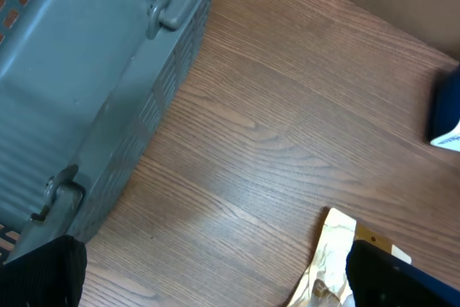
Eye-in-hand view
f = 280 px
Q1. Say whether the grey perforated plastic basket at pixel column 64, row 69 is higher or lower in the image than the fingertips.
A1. In the image, the grey perforated plastic basket at pixel column 64, row 69 appears higher than the fingertips.

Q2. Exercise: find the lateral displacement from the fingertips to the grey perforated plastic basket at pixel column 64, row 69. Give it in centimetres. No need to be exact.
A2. For the grey perforated plastic basket at pixel column 64, row 69: 22 centimetres to the left.

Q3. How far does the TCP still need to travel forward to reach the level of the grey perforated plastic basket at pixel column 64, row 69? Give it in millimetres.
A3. That'd be 342 millimetres.

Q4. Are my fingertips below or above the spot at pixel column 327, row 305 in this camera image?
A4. The fingertips appear above the spot at pixel column 327, row 305 in the camera image.

